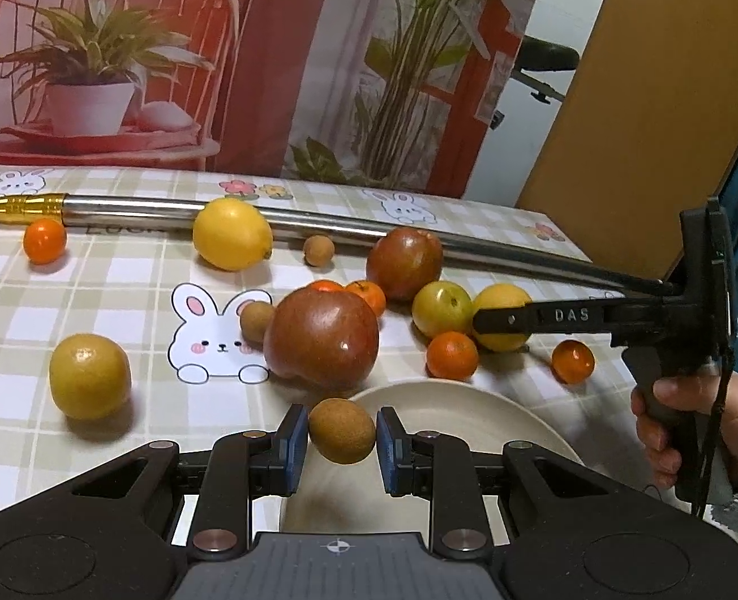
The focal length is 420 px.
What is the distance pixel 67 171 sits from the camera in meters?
0.370

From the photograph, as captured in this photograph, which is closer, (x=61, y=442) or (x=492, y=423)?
(x=61, y=442)

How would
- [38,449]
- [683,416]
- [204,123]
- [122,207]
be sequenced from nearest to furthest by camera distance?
[38,449] < [683,416] < [122,207] < [204,123]

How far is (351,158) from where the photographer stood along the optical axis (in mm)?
715

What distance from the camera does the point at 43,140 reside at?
46.2cm

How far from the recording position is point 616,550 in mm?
50

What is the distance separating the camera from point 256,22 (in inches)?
19.63

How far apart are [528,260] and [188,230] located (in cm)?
35.6

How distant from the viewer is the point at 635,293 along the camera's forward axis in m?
0.559

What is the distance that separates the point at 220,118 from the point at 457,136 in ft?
1.421

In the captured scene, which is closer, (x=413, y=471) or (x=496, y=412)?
(x=413, y=471)

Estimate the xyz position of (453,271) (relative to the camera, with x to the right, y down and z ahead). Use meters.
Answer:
(0.085, -0.029, 0.419)

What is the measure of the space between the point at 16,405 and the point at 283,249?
24.9 cm

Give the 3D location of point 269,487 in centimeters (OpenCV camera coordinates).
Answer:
(-2.4, 4.6, 9.5)

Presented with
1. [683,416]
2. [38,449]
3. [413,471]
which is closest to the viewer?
[413,471]

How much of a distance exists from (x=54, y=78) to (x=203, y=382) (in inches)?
21.24

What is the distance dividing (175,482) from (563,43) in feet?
4.539

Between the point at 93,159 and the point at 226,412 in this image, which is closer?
the point at 226,412

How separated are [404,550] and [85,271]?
1.002 feet

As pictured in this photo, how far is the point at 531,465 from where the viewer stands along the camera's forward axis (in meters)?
0.086

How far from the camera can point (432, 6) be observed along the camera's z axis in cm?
56.4

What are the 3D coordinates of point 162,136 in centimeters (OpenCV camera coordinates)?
(-31.3, -25.6, 55.8)

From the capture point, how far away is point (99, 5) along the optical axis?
37.8 centimetres
